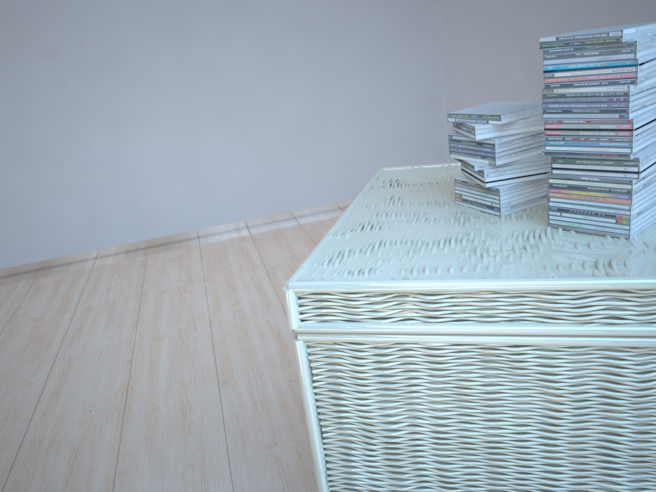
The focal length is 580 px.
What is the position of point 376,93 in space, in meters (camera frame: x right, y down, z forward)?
(0.24, -0.77, 2.95)

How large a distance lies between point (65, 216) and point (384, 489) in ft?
7.57

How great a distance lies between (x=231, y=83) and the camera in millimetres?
2768

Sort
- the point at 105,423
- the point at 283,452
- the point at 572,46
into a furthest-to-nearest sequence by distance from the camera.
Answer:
the point at 105,423 > the point at 283,452 > the point at 572,46

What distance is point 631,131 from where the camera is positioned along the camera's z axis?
2.62 ft

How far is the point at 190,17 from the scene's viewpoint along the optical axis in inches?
104

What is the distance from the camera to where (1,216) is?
2691 mm

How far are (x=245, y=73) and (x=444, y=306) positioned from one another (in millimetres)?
2228

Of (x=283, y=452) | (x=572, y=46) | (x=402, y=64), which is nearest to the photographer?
(x=572, y=46)

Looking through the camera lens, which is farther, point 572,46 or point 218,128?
point 218,128

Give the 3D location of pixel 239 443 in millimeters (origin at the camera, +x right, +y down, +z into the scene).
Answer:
(-204, 455, 1341)

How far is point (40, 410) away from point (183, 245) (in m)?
1.34

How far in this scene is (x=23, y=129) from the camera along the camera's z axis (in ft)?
8.56

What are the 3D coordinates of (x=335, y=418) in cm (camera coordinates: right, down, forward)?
(1, 28, 94)

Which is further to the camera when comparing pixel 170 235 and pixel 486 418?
pixel 170 235

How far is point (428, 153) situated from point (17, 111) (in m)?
1.99

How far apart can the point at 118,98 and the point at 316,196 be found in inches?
41.7

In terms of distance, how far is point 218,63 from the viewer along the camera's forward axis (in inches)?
107

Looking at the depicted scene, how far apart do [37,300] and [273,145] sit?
4.19 feet

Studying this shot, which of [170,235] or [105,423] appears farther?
[170,235]

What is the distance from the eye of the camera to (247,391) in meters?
1.55

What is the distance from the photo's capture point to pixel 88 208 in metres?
2.78

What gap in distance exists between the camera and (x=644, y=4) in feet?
5.45
